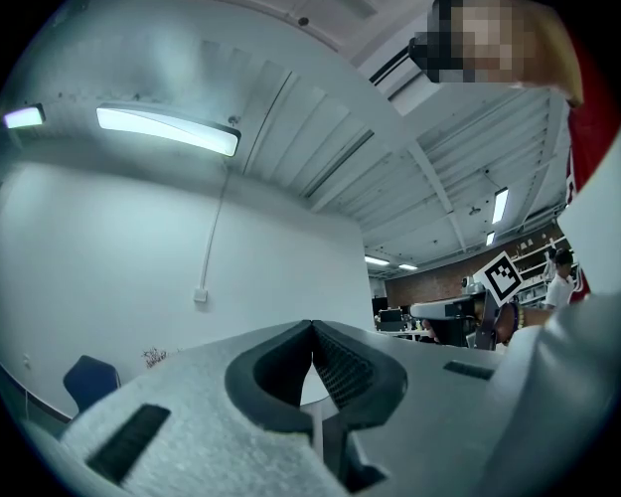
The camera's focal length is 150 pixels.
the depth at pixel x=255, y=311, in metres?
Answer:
1.120 m.
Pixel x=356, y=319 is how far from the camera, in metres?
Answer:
1.697 m.
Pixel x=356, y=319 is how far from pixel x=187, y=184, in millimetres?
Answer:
2320 mm.
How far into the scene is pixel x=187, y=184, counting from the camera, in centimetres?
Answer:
108.7 cm.
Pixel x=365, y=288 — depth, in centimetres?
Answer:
197.9 cm.
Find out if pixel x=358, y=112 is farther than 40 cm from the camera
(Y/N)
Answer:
Y.
